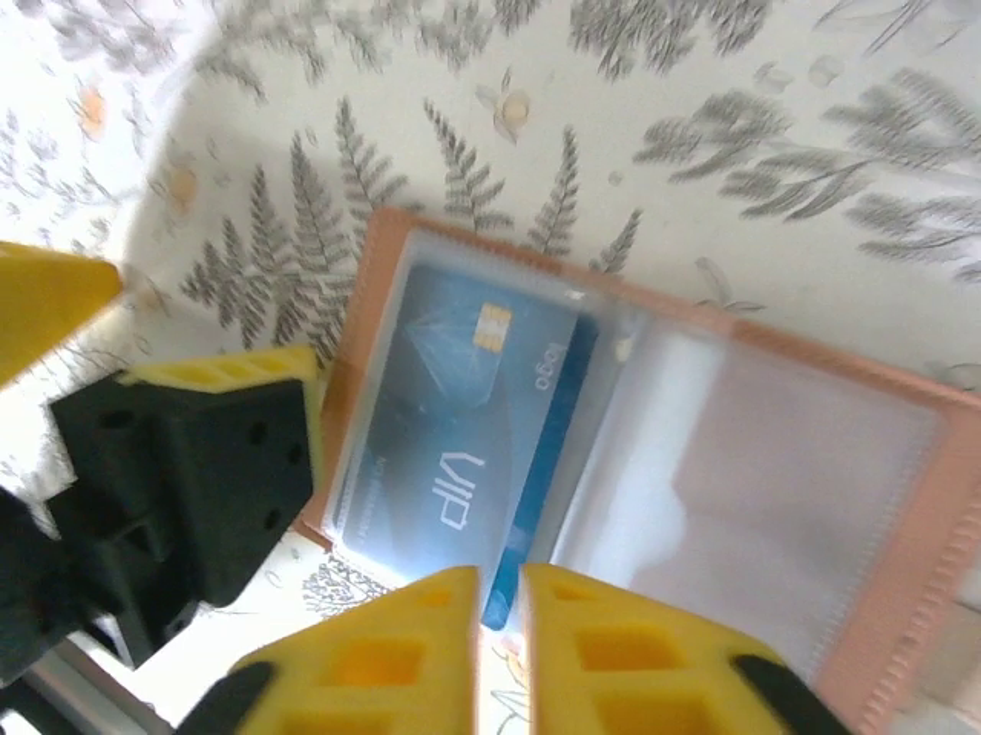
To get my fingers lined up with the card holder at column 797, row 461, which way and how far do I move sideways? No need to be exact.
3 in to the right

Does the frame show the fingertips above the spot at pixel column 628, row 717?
yes

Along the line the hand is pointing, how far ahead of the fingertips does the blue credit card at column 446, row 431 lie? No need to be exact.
3 in

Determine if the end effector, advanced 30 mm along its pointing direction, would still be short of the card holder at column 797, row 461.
yes

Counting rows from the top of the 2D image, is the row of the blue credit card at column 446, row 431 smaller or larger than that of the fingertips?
smaller

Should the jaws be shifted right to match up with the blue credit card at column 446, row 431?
no

